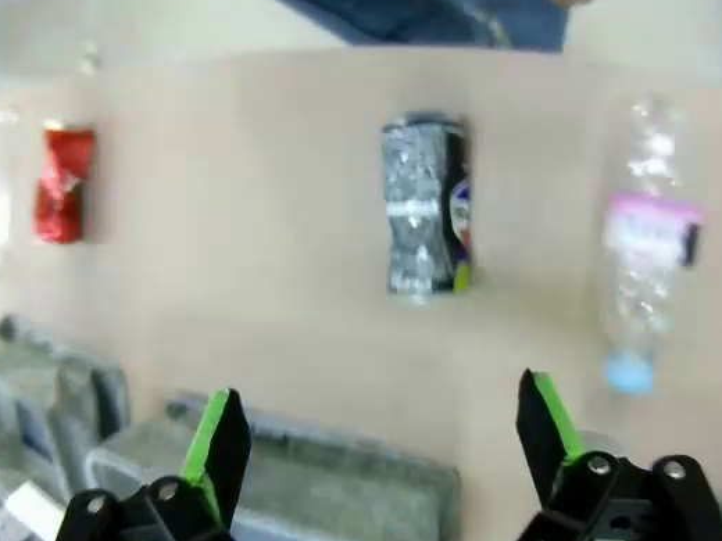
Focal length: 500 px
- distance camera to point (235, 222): 40.6 cm.
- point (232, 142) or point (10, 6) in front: Point (232, 142).
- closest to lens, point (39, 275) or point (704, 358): Point (704, 358).
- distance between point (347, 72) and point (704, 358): 32.0 cm.
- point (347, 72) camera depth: 35.4 cm.
